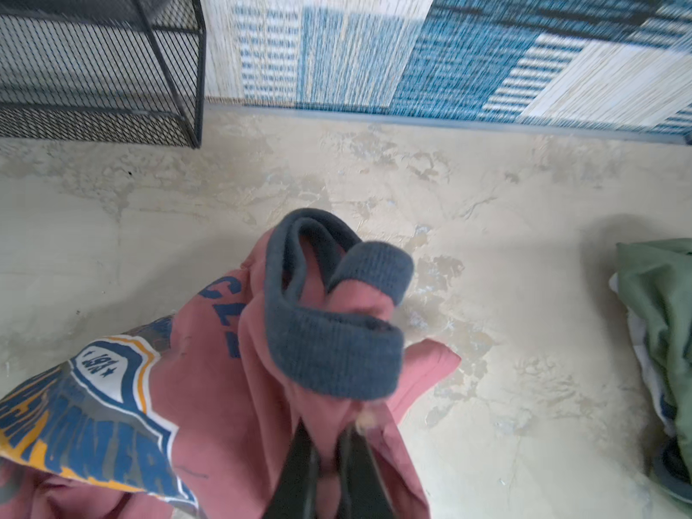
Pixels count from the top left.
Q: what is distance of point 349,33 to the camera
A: Around 308 mm.
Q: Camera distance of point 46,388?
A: Point 46,388 sits about 164 mm away.
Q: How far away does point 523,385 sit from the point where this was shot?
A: Point 523,385 sits about 335 mm away.
